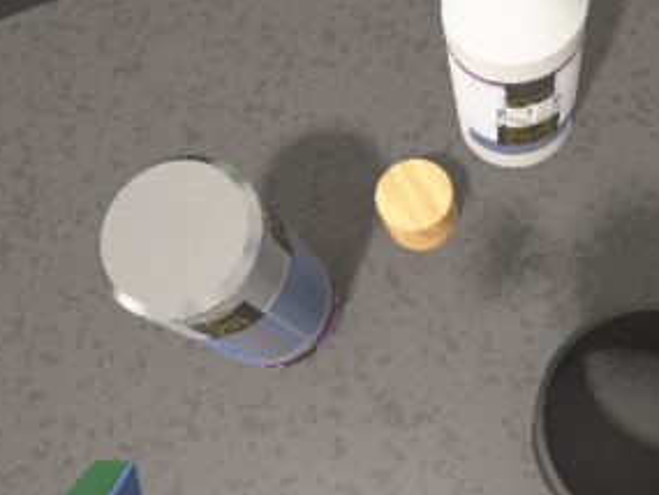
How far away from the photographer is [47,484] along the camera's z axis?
38.7 centimetres

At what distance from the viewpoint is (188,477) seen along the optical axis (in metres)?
0.369

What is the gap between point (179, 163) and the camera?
0.283 m

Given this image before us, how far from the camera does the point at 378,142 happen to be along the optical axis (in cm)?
40.3

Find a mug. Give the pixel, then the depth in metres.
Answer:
[653,436], 0.311 metres

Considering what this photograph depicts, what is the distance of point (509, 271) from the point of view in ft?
1.177

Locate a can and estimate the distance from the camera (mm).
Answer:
[216, 264], 265 mm

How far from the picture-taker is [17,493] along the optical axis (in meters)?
0.390

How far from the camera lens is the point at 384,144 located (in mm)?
401

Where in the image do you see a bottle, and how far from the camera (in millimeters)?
[514,31], 279 millimeters

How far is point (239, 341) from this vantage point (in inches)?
12.09

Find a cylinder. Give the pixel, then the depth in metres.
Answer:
(417, 204), 0.352 metres
